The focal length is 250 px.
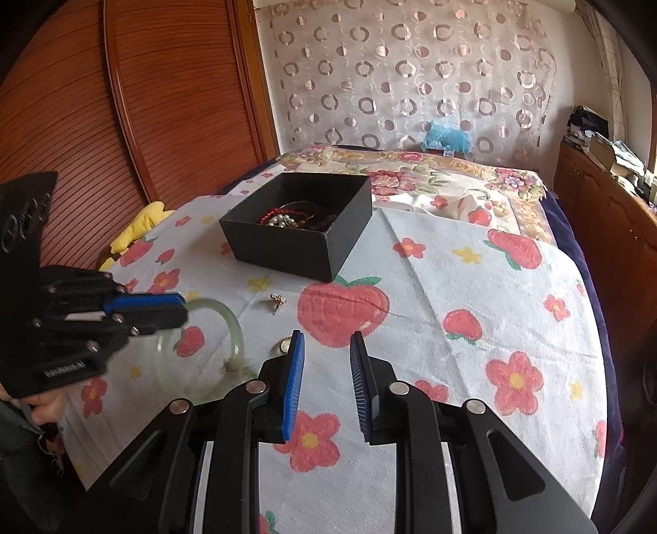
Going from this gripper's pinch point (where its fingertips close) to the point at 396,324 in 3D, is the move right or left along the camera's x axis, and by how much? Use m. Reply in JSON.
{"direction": "right", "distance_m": 0.054}

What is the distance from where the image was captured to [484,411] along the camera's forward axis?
0.061m

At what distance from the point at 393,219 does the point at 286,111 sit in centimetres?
219.6

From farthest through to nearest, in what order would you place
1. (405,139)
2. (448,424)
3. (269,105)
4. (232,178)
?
(269,105)
(405,139)
(232,178)
(448,424)

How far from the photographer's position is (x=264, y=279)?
0.254 meters

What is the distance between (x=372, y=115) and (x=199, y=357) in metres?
2.082

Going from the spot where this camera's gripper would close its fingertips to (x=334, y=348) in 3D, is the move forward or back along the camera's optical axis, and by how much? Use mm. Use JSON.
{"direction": "forward", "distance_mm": 58}

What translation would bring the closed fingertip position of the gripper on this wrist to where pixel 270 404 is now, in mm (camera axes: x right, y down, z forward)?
(-19, 4, -56)

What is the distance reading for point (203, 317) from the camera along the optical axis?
0.225 m

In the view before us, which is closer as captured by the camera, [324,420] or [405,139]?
[324,420]

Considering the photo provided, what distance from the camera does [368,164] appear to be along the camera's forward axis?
1182 millimetres

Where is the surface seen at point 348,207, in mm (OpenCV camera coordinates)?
(20, -65, 229)

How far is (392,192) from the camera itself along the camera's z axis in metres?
0.942

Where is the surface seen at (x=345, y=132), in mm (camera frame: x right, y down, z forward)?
(153, -1223, 1896)

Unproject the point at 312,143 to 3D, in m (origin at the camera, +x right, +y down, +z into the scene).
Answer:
(-0.134, -1.212, 2.071)

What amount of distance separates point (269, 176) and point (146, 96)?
2.235ft

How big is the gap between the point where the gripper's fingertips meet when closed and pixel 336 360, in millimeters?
56

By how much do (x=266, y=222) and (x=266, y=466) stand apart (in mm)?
269

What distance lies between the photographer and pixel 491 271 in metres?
0.219

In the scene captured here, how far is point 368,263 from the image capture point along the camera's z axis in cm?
25.1

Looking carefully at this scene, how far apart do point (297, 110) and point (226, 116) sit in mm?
1159

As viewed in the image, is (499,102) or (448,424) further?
(499,102)

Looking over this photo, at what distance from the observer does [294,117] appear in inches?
76.18

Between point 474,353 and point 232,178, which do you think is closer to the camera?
point 474,353

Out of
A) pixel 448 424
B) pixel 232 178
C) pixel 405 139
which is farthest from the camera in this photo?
pixel 405 139

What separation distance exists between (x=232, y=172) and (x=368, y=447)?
1.294 meters

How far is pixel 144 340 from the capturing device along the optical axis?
0.209 meters
